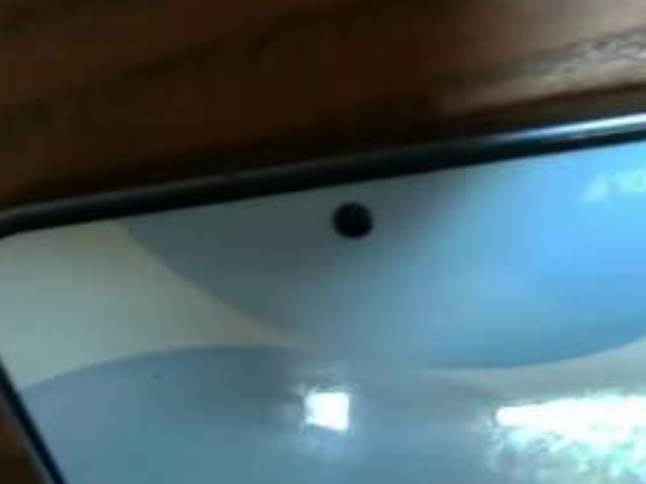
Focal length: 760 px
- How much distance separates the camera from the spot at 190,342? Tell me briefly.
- The camera depth at the spot at 190,342 is 7.5 centimeters.
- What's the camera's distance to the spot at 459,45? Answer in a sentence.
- The estimated depth of the spot at 459,45 from the camera is 6.7 centimeters.
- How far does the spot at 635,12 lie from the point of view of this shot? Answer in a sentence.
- From where the picture was taken, the spot at 635,12 is about 6.5 centimeters away.
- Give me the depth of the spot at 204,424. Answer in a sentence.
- Looking through the camera, the spot at 204,424 is about 7.8 centimeters away.
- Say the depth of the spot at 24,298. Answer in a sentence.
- In this image, the depth of the spot at 24,298 is roughly 7.5 centimeters.
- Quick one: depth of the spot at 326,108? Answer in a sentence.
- In this image, the depth of the spot at 326,108 is roughly 7.1 centimeters.
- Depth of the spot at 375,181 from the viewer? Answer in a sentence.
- The distance between the lens and the spot at 375,181 is 6.5 centimeters.
